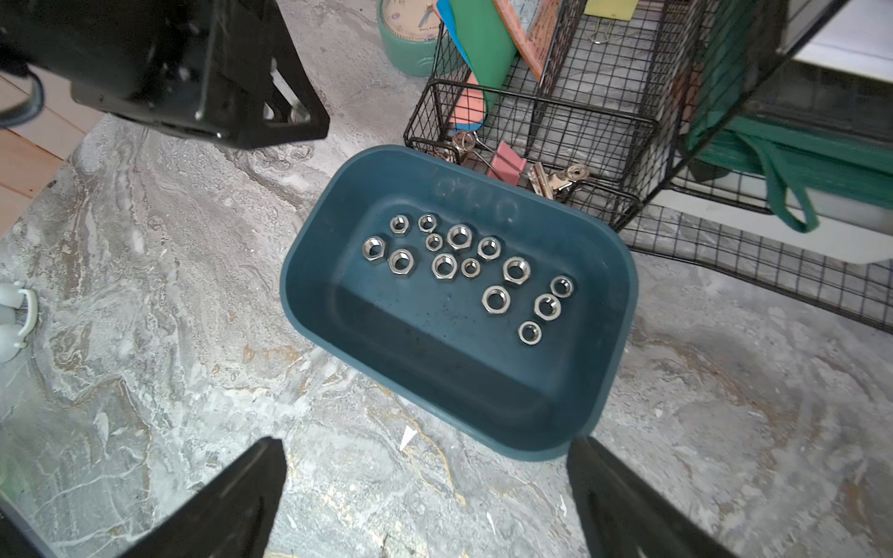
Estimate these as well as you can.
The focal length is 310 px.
What is the current distance between the fingertips and the silver nut at (497, 299) (cm)? Tell me briefly. Answer: From the fingertips, the distance to the silver nut at (497, 299) comes to 20.0 centimeters.
